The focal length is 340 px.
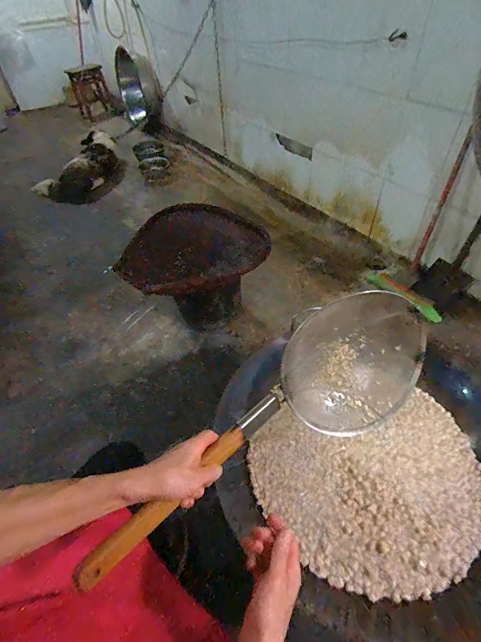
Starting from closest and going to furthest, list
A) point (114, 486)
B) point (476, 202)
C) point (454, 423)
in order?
point (114, 486)
point (454, 423)
point (476, 202)

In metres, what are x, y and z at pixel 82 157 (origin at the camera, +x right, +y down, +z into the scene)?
(-1.086, -1.123, 2.316)

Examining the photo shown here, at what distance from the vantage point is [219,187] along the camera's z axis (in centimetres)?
249.5

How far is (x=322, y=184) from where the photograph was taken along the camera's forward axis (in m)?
1.960

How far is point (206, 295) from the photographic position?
4.824ft

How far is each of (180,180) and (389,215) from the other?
156.6 centimetres

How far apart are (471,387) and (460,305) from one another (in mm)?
395

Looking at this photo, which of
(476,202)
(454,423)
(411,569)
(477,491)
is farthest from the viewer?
(476,202)

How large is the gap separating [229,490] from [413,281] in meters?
1.232

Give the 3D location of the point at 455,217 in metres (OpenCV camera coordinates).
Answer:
(0.833, -0.399, 1.308)

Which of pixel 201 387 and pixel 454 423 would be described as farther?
pixel 201 387

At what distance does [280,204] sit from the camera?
91.41 inches

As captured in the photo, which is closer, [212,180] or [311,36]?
[311,36]

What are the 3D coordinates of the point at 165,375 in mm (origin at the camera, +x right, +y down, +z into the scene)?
(-313, 226, 1400)

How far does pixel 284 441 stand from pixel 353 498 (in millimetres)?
191

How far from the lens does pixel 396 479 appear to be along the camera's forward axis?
29.95 inches

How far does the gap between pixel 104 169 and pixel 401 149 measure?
1.918 metres

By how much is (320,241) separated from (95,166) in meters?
1.642

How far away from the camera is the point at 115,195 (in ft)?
8.076

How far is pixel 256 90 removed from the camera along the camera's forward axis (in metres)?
2.022

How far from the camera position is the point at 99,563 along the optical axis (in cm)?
40.1

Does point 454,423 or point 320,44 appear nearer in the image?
point 454,423

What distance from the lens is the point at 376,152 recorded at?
159.5 centimetres
